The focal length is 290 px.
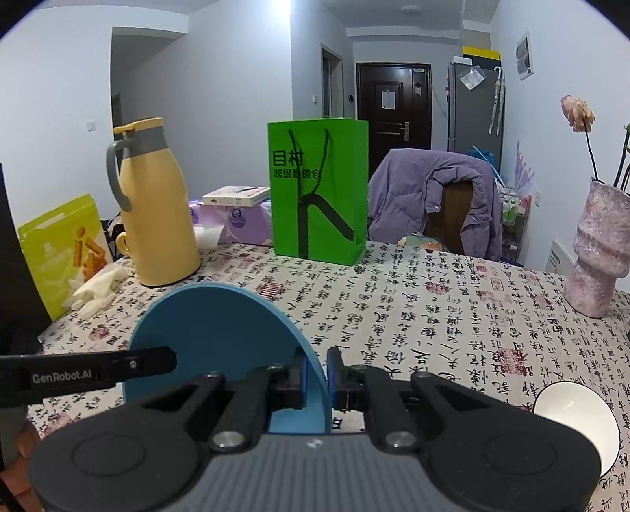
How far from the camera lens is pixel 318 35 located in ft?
8.302

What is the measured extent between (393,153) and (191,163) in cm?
280.3

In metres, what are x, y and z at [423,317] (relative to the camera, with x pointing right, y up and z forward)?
(0.159, -0.049, 0.412)

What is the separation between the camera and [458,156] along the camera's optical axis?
991mm

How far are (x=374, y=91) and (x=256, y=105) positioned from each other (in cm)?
249.9

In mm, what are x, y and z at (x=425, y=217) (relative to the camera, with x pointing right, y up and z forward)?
(439, 268, 1092)

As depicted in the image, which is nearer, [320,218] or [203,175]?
[320,218]

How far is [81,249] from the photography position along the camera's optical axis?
1.546 feet

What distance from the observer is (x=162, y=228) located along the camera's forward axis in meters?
0.471

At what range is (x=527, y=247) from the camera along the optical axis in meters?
1.521

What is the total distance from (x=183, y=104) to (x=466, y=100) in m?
3.090

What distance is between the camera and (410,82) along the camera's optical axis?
3643mm

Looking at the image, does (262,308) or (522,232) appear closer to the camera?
(262,308)

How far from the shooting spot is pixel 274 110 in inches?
97.31

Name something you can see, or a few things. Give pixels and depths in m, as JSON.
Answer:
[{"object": "bench", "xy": [432, 314], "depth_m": 0.416}, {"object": "purple jacket", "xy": [428, 197], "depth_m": 1.053}, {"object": "dark door", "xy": [388, 105], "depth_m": 3.983}]

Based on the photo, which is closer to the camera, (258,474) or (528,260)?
(258,474)

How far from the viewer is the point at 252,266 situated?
1.829 ft

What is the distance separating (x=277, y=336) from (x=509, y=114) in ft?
9.731
